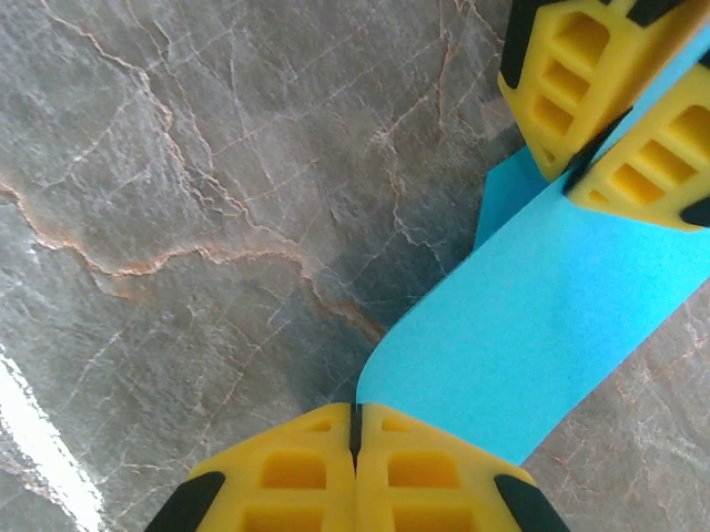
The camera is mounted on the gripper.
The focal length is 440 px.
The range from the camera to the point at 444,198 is 0.134 m.
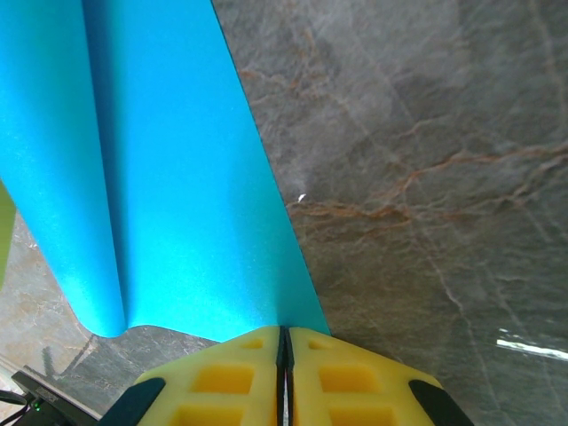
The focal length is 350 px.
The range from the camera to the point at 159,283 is 0.111 m.
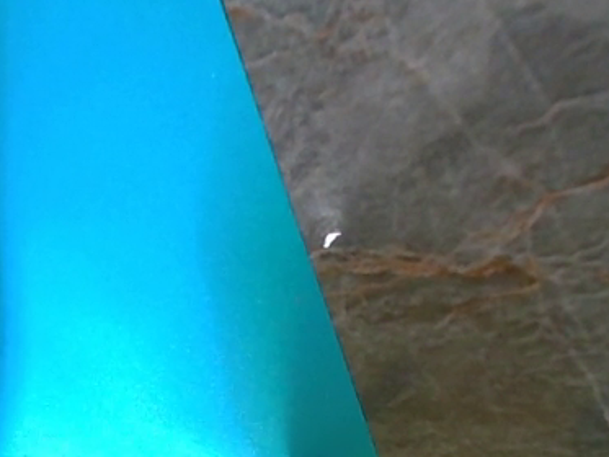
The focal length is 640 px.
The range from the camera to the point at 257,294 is 0.074 m.
